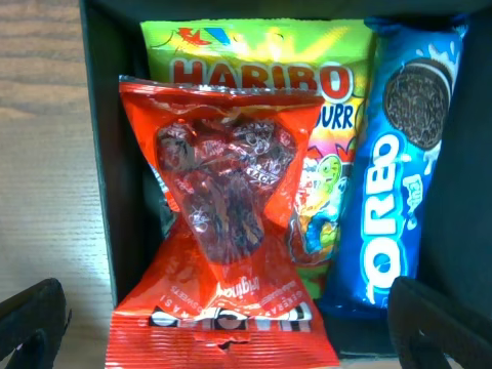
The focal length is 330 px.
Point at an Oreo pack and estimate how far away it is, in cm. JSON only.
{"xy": [419, 54], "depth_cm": 17.1}
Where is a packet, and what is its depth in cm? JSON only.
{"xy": [235, 52], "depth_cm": 19.2}
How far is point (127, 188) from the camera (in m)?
0.189
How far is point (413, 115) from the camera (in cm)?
17.7
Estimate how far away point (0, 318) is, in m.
0.069
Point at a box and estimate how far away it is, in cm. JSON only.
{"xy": [476, 191], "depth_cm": 17.1}
